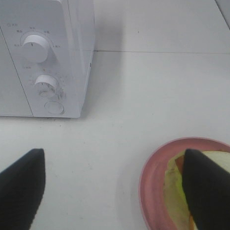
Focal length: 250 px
Left or right: where is the round pink plate @ [151, 165] relative to the jaws?
right
Going 10 centimeters along the direction the fingers point: short of the round pink plate @ [151, 165] still? Return a boolean.
True
Does the white sliced-bread sandwich @ [227, 164] lie left or right of the jaws?
right
Is the gripper going to be short of the white sliced-bread sandwich @ [227, 164] even after moving 9 centimeters in the direction it points? Return a boolean.
True
